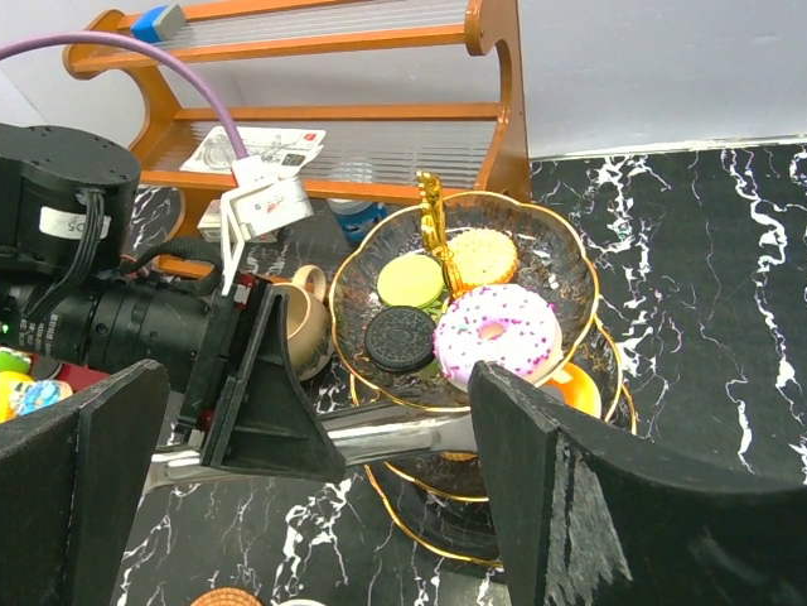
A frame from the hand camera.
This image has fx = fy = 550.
If a person described the pink doughnut as being to the left of the tan mug here, did they make an error? Yes.
Which direction in the camera image, left or right, would you advise sending the gripper so it ends up farther from the dark round cookie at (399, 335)? Left.
If the pink doughnut tows the tan mug behind it, which way is the pair heading in the image, right or left? Right.
